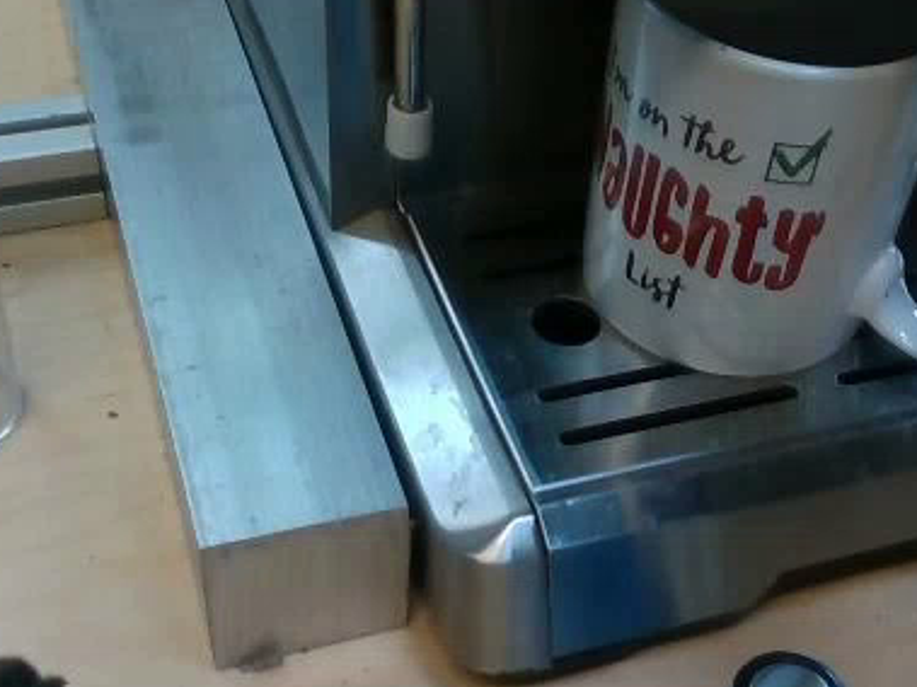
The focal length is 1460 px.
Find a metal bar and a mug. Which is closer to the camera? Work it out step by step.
Metal bar: at (293, 497), depth ≈ 35.4 cm
Mug: at (782, 90), depth ≈ 31.9 cm
Comparison: 31.9 < 35.4
Closer: mug
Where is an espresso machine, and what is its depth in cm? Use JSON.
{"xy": [610, 497], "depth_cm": 35.5}
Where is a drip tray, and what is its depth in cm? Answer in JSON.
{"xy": [685, 489], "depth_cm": 36.0}
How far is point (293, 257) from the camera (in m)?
0.41
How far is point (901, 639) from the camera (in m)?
0.40
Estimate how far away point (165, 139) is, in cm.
44.2
